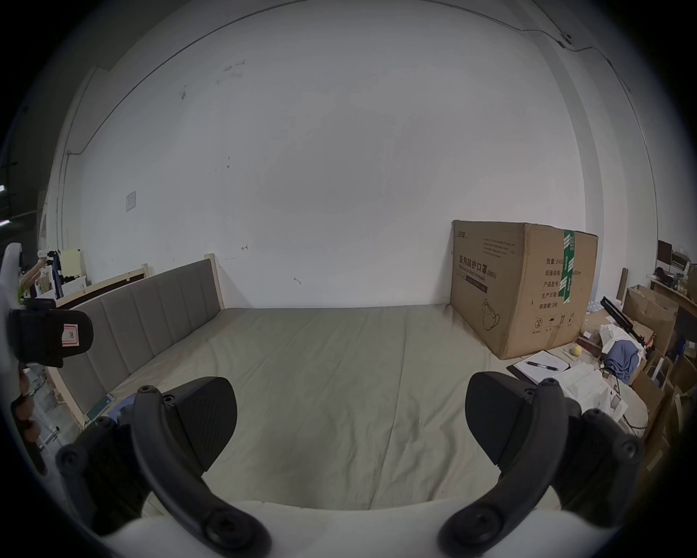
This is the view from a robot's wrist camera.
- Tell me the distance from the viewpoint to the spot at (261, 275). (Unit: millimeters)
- 1228 millimetres.
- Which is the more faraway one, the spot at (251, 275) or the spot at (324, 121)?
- The spot at (251, 275).
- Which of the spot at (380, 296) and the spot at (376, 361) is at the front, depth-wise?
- The spot at (376, 361).
